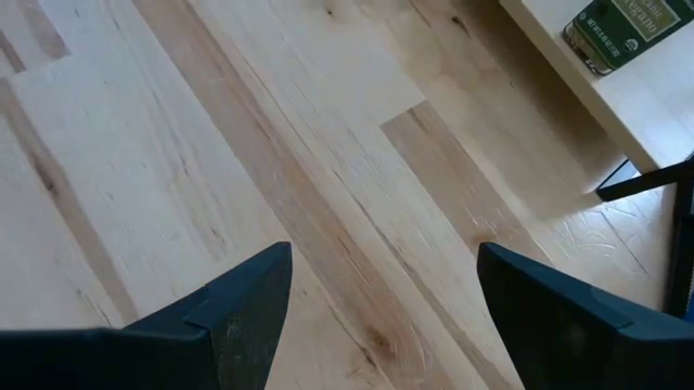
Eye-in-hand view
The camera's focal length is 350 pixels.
Q1. Who's farther from the camera here, pixel [182, 224] or pixel [362, 127]?
A1. Pixel [362, 127].

Q2. Distance of pixel [336, 34] from the lens, in inches?
A2. 9.6 in.

Q3. How distant is pixel [71, 23] from pixel [362, 127], in inches?
A3. 7.1 in.

Q4. how far pixel [336, 34] from pixel [182, 224]
I need it in inches.
A4. 6.4 in.

